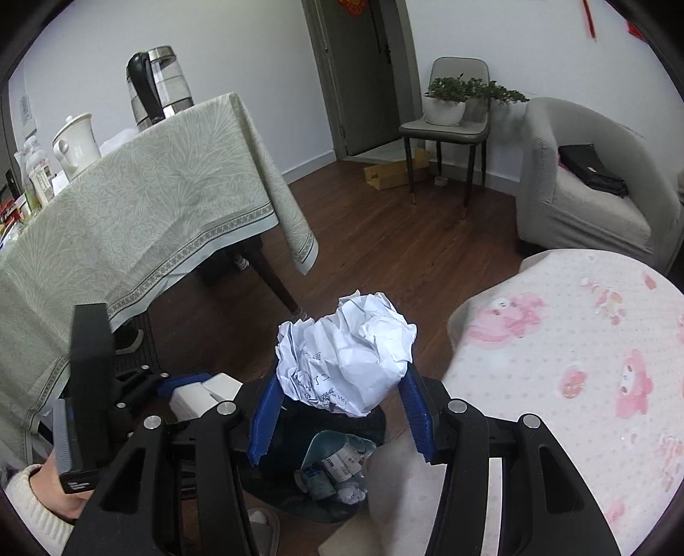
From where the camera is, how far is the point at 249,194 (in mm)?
447

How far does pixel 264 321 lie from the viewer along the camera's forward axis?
0.930 metres

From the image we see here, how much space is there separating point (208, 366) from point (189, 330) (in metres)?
0.240

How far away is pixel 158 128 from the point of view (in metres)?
0.290

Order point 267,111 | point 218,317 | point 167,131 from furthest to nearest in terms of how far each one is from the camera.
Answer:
point 267,111 → point 218,317 → point 167,131

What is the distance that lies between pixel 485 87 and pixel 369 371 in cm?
142.5

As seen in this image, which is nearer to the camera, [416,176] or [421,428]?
[421,428]

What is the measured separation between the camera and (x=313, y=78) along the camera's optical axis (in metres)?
1.586

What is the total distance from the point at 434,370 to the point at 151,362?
42.36 inches

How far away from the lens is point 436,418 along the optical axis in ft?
0.232

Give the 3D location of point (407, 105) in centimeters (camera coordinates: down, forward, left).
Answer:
(-191.6, 220.5, -69.4)

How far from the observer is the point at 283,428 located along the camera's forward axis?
1.627ft

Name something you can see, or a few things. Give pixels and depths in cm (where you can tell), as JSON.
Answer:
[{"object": "grey armchair", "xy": [590, 205]}, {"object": "kettle", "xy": [158, 86]}, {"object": "trash bin", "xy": [376, 424]}, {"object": "pale green cloth", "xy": [141, 214], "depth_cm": 33.7}, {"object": "mug", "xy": [77, 141]}, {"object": "pink-patterned white cloth", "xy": [577, 364]}]

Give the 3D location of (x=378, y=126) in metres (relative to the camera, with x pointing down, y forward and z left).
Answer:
(-1.583, 2.205, -0.359)

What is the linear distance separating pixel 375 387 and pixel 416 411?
1.8cm

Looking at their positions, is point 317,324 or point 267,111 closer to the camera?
point 317,324

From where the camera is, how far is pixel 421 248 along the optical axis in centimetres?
106.6

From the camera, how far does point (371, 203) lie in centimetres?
141.8
